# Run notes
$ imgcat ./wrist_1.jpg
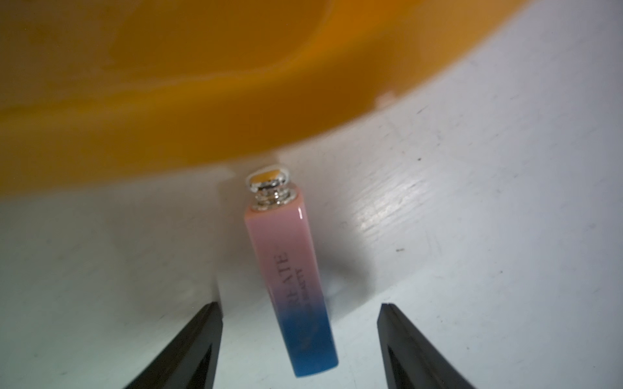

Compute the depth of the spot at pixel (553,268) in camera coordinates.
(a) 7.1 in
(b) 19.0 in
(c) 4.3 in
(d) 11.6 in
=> (c) 4.3 in
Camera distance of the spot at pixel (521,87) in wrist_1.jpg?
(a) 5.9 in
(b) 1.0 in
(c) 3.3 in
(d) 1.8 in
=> (c) 3.3 in
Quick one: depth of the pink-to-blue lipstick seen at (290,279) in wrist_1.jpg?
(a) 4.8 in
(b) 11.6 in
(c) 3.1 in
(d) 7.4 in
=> (c) 3.1 in
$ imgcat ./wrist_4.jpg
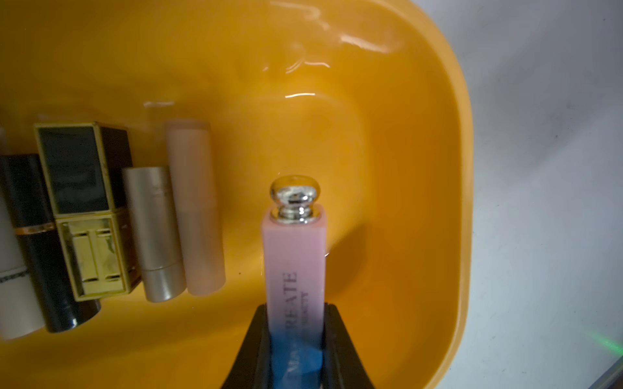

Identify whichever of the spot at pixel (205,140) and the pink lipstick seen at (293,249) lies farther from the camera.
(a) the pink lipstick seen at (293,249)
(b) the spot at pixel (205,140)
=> (b) the spot at pixel (205,140)
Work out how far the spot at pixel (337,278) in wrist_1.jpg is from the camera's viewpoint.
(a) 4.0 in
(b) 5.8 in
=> (a) 4.0 in
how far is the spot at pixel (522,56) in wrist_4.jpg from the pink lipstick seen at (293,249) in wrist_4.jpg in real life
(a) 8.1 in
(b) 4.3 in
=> (a) 8.1 in
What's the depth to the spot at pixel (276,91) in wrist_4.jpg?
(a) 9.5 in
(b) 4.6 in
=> (b) 4.6 in
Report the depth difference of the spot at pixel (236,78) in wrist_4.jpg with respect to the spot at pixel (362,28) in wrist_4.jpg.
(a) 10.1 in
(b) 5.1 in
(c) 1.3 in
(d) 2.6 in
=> (c) 1.3 in
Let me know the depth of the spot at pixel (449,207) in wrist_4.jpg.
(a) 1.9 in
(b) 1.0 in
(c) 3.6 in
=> (c) 3.6 in
